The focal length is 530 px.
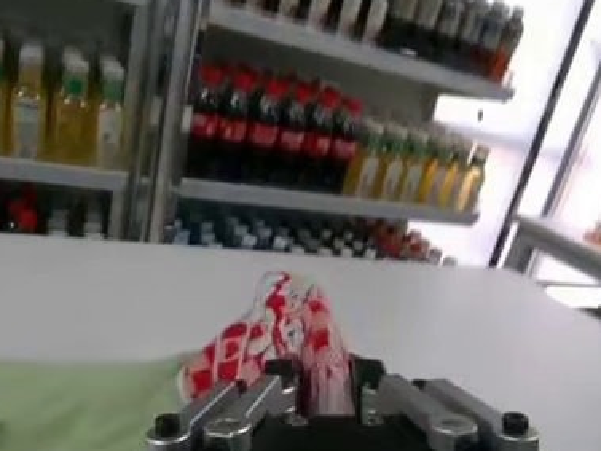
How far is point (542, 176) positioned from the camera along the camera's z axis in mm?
2473

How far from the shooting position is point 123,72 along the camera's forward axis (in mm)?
1026

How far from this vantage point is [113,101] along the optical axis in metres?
1.03

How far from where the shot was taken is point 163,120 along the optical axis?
955 millimetres

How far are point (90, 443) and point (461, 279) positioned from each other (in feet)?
1.87

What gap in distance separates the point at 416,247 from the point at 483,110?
3.047 ft

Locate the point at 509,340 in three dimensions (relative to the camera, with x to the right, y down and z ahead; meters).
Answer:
(0.237, 0.130, 0.595)

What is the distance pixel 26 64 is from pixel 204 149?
37.1cm

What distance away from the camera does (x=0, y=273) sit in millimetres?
448

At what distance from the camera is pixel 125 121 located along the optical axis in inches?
40.95

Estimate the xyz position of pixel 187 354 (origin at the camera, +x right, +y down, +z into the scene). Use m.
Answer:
(-0.089, 0.101, 0.409)

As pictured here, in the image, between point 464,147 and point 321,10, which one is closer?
point 321,10

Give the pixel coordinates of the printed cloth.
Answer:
(268, 337)

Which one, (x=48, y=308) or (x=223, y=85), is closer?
(x=48, y=308)

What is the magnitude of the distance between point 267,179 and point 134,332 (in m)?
0.84

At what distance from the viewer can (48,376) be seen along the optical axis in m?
0.34

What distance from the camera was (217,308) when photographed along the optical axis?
0.49m

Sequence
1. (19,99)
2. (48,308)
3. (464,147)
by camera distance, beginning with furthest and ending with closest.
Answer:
(464,147), (19,99), (48,308)
